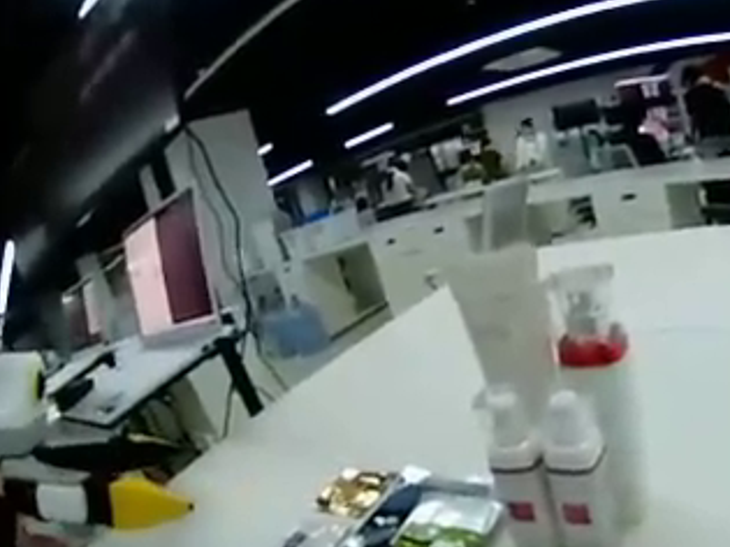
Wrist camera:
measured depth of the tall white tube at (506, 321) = 0.27 m
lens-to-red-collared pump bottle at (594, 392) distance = 0.23 m
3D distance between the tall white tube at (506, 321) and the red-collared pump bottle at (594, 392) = 0.07 m
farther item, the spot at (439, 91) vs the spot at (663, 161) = The spot at (439, 91)
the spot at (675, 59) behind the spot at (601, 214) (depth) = 2.23 m
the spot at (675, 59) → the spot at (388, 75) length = 3.26 m
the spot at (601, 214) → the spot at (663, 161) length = 1.82 m
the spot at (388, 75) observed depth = 5.15 m
